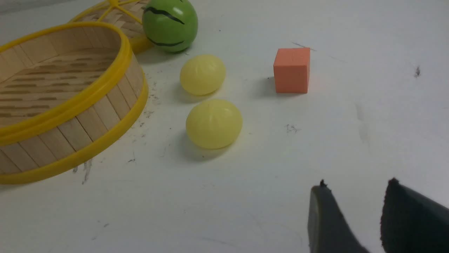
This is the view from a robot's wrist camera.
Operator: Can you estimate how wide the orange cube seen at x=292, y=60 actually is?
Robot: 0.035 meters
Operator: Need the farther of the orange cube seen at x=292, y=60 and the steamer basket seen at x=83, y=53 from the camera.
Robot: the steamer basket
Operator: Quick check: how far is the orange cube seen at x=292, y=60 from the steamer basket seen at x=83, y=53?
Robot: 0.289 meters
